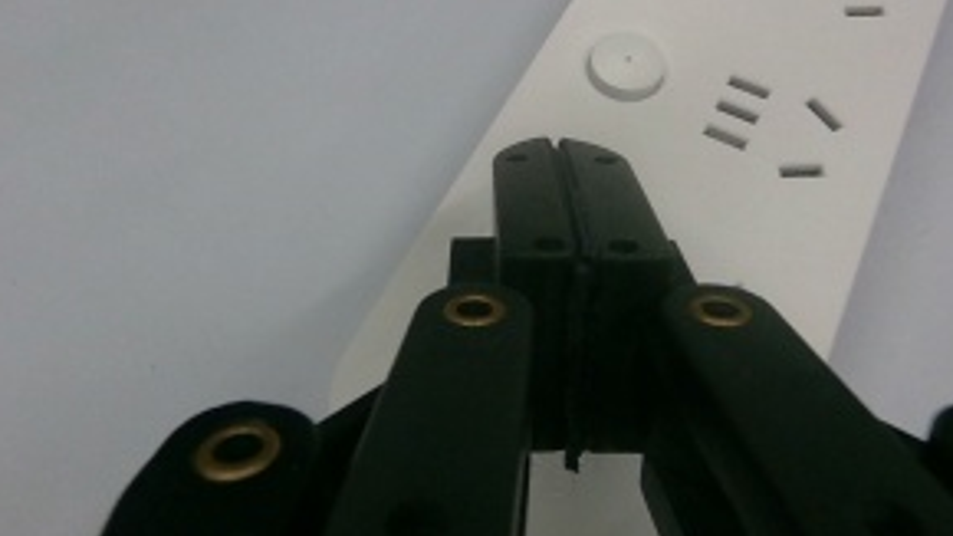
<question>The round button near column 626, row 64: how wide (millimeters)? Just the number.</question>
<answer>15</answer>
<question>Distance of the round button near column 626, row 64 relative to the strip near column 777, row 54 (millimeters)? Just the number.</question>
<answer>30</answer>
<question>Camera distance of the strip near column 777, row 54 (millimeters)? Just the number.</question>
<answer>138</answer>
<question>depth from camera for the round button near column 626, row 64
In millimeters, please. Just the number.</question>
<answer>135</answer>
